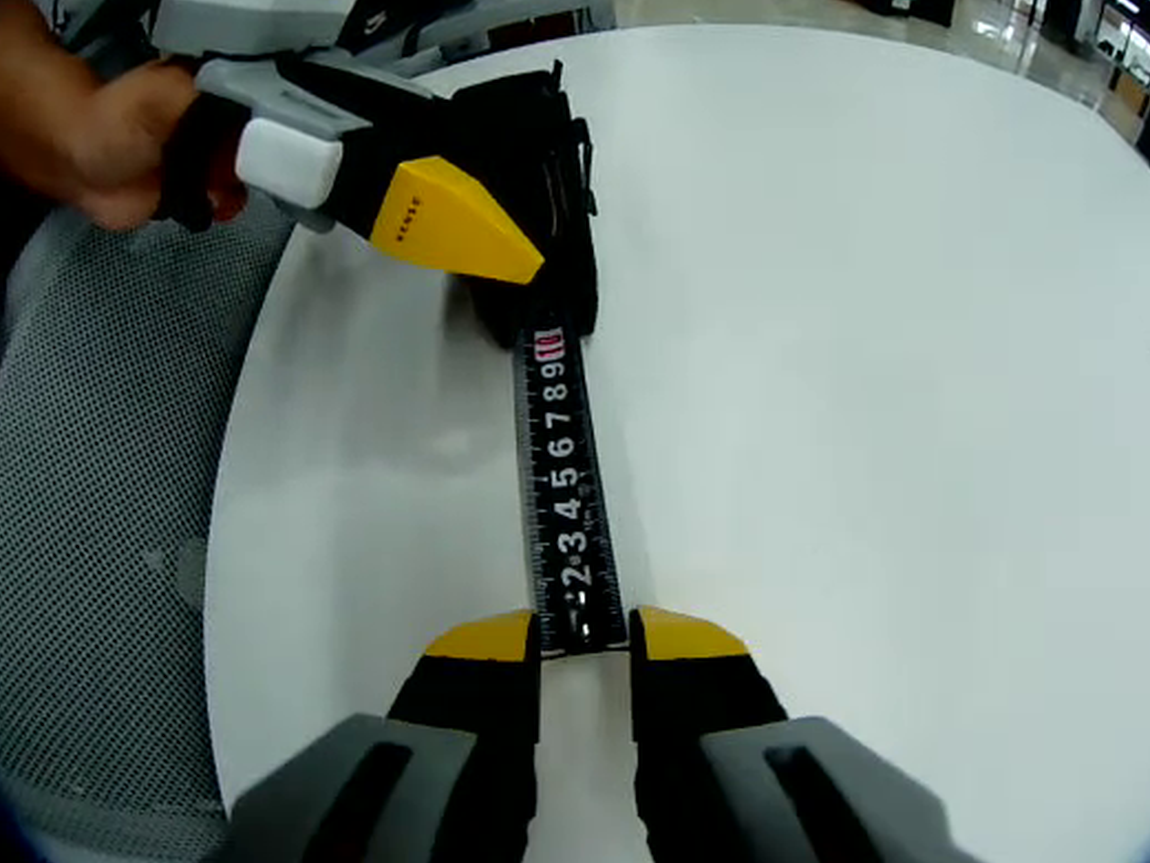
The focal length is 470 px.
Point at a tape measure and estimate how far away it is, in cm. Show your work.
Location: (563, 491)
Edges: (525, 487), (599, 476)
Apparent span = sqrt((599 - 525)**2 + (487 - 476)**2) = 75 px
Physical span ~ 2.2 cm
Distance from the camera = focal length * physical span / apparent span = 470 * 2.2 / 75 = 13.8 cm
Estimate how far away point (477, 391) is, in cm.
17.7
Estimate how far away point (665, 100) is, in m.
0.273
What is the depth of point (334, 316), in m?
0.211
